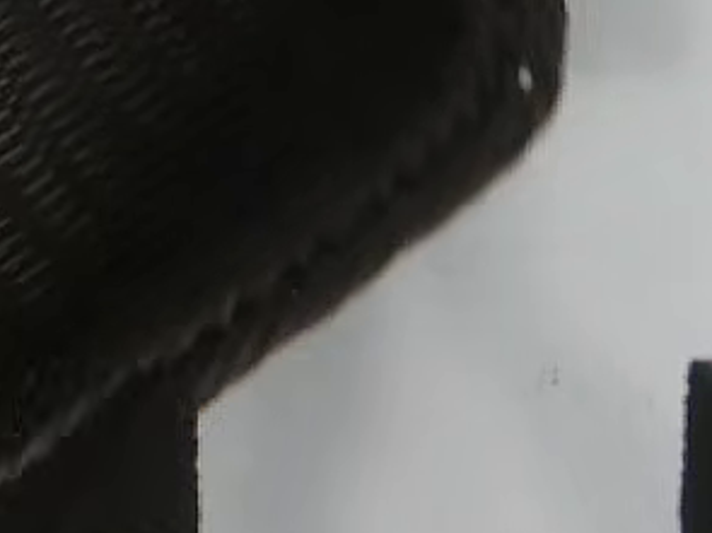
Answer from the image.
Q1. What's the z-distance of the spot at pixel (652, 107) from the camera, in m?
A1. 0.288 m.

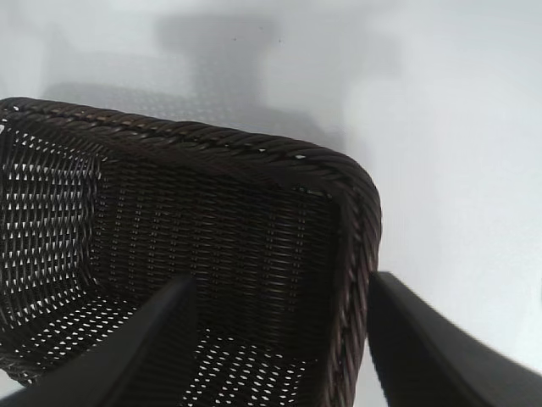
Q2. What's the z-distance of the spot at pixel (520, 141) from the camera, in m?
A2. 0.270 m.

